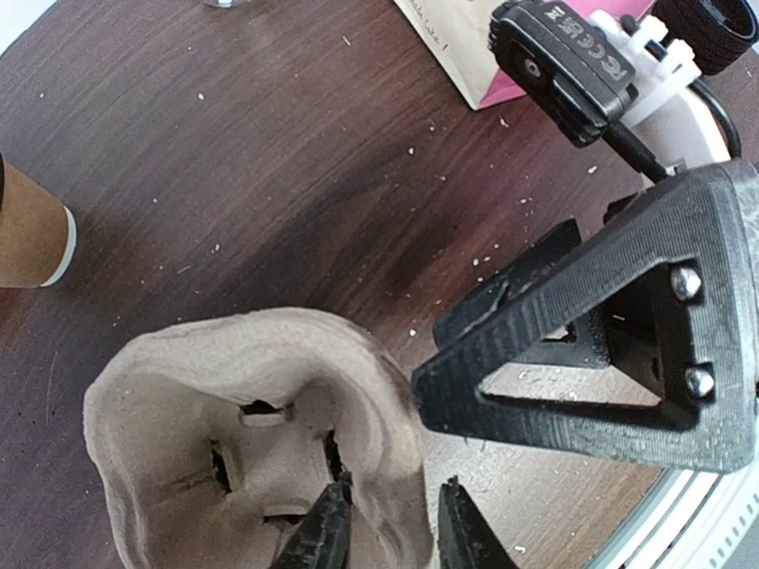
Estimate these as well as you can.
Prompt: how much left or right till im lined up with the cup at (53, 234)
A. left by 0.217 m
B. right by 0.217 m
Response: A. left by 0.217 m

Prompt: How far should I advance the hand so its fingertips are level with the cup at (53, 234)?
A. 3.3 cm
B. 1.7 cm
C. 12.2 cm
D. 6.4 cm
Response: C. 12.2 cm

